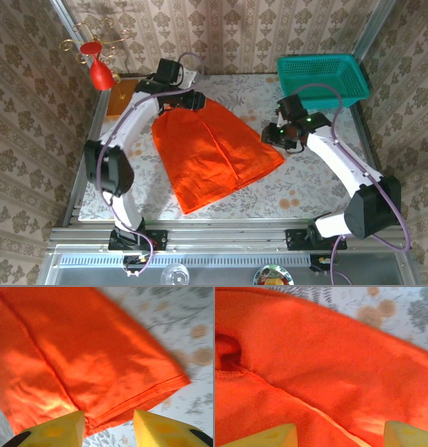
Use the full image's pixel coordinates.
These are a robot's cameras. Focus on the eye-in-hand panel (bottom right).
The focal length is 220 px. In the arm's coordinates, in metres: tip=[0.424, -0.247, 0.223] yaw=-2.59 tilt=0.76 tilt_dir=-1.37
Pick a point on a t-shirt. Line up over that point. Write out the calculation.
T-shirt: at (324, 353)
Going straight down, the gripper lands at: (295, 419)
Gap right in the image: about 0.036 m
Gap up in the image: about 0.083 m
Image right, in the arm's axes = (cos(yaw), sin(yaw)) = (cos(-2.59), sin(-2.59)) = (-0.852, -0.524)
Image up, in the arm's axes = (-sin(yaw), cos(yaw)) = (0.524, -0.852)
Move = gap right * image right + gap up * image up = 0.036 * (-0.852, -0.524) + 0.083 * (0.524, -0.852) = (0.013, -0.090) m
New position = tip + move = (0.424, -0.247) + (0.013, -0.090) = (0.437, -0.337) m
Length of the move = sqrt(0.013^2 + (-0.090)^2) = 0.091 m
Lined up to begin with (within 0.02 m)? 0.091 >= 0.02, so no
